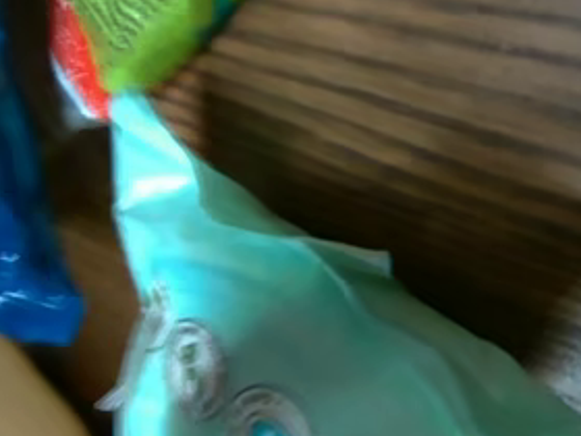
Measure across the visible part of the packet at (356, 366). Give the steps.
True span ≈ 6.3 cm
Edges: (124, 360), (522, 371)
Span in the image = √((522 - 124)² + (371 - 360)²) = 398 px
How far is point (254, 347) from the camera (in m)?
0.092
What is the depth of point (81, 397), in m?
0.206
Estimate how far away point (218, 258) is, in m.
0.097
